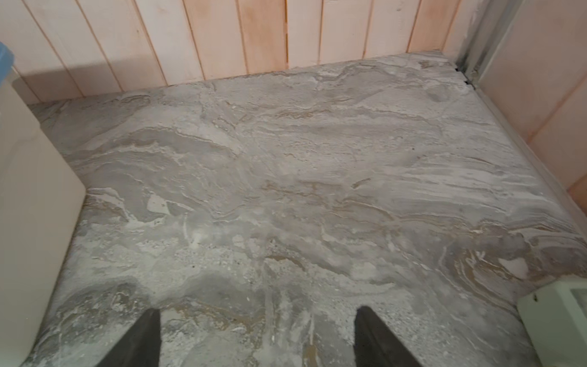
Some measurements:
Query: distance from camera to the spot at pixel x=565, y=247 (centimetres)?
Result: 29.8 cm
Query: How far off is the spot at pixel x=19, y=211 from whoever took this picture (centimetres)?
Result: 22.2 cm
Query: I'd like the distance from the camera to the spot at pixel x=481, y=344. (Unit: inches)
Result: 10.0 in
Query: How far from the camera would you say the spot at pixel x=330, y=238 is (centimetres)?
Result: 29.9 cm
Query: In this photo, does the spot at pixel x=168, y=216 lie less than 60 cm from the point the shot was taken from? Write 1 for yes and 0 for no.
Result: 1
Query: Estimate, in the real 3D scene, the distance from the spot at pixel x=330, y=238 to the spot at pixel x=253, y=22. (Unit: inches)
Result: 11.7 in
